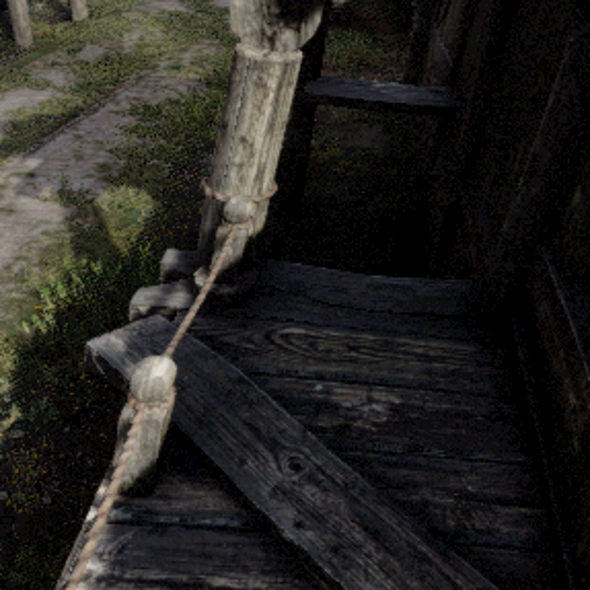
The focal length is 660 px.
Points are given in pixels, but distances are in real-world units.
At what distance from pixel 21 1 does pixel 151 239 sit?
9557 millimetres

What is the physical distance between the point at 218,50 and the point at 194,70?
190 centimetres

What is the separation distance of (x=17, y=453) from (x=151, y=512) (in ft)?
11.2

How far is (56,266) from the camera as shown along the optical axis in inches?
342

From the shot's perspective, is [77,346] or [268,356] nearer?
[268,356]

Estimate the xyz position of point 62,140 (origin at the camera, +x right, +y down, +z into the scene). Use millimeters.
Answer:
(-3792, -2679, 11777)

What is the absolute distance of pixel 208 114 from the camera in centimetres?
1321

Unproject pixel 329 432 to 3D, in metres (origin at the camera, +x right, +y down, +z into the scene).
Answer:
(0.24, 0.77, 4.03)

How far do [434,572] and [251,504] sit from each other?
960 mm

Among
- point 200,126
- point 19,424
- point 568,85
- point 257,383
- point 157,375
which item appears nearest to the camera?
point 157,375

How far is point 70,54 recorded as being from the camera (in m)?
15.2

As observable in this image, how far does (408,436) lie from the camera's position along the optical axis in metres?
4.01

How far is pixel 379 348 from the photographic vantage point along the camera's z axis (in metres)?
4.60

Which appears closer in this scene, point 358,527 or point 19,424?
point 358,527

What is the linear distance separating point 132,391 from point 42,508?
3361mm

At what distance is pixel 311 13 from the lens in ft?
13.0

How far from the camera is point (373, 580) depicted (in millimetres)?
3213

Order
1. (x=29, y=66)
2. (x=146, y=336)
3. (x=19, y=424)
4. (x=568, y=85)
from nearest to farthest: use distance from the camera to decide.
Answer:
(x=568, y=85) → (x=146, y=336) → (x=19, y=424) → (x=29, y=66)

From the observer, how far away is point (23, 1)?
15.7 m

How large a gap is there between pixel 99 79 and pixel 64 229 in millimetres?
6338

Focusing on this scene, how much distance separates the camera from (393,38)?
19167mm

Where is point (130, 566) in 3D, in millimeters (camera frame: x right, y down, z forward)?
(-690, 1186, 3457)

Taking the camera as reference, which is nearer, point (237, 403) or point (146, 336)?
point (237, 403)
